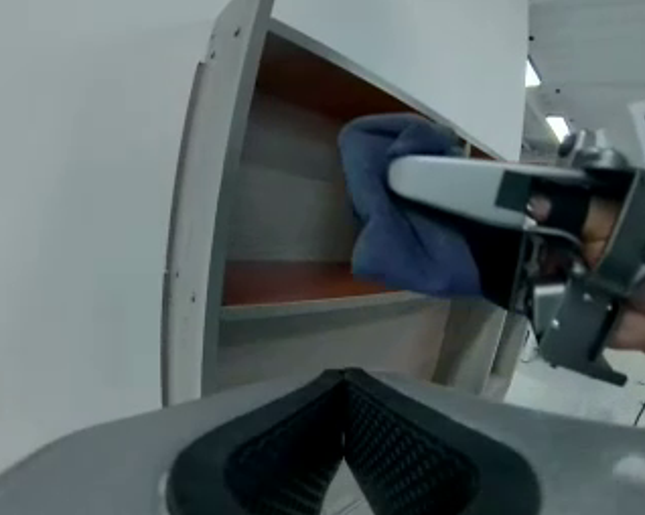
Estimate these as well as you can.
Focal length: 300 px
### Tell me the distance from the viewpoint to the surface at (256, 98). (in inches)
12.8 in

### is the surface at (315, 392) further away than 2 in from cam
yes

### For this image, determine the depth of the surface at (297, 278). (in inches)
13.4 in

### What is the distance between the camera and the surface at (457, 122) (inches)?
23.2 in

